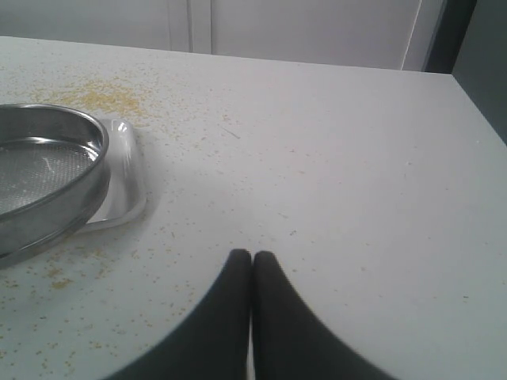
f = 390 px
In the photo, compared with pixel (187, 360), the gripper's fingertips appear higher.
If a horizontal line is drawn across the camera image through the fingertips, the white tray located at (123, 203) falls above it.
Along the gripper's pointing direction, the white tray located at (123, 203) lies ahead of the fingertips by 24.4 cm.
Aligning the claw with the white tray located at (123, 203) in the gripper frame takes 12.0 cm left and 8.8 cm down.
